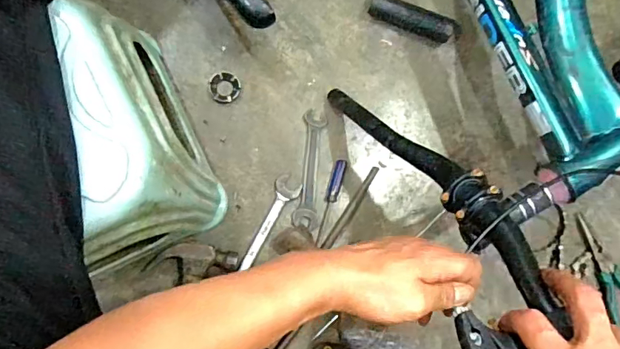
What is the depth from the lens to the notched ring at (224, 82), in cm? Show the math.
Opposite edges: (208, 87), (242, 87)
Real size parallel to the image plane ≈ 4.4 cm
Size in pixels = 242 − 208 = 34 px
Focal length ≈ 470 px
Distance = focal length × real size ÷ size in pixels = 470 × 4.4 ÷ 34 = 60.8 cm
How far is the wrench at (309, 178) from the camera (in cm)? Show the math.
Opposite edges: (313, 111), (303, 228)
Real size parallel to the image plane ≈ 15.6 cm
Size in pixels = √((313 − 303)² + (228 − 111)²) = 117 px
Distance = focal length × real size ÷ size in pixels = 470 × 15.6 ÷ 117 = 62.7 cm
